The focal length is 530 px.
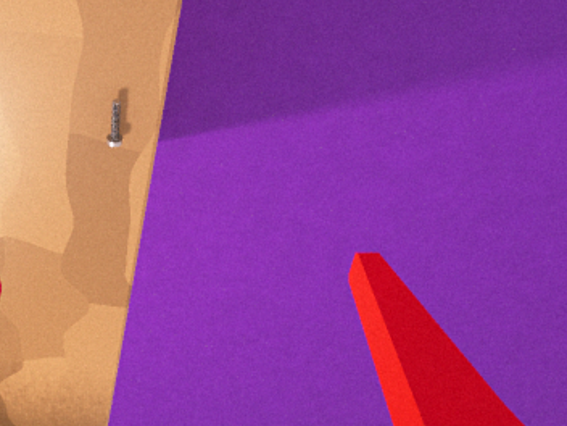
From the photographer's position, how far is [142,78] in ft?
0.712

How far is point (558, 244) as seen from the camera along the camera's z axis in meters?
1.713

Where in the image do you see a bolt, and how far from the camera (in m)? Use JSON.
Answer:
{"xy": [115, 134], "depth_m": 0.229}

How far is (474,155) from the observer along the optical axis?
1.417 m

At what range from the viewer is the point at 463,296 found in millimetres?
1839

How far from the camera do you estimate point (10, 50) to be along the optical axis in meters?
0.196

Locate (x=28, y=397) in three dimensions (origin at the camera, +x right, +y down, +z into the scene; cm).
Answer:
(-19.6, 14.0, 39.3)

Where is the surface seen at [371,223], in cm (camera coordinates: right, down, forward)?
(21.9, 1.8, 154.1)

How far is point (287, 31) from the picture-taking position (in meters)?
1.080

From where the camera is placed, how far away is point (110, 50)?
0.673ft

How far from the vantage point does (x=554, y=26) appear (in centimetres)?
118.8
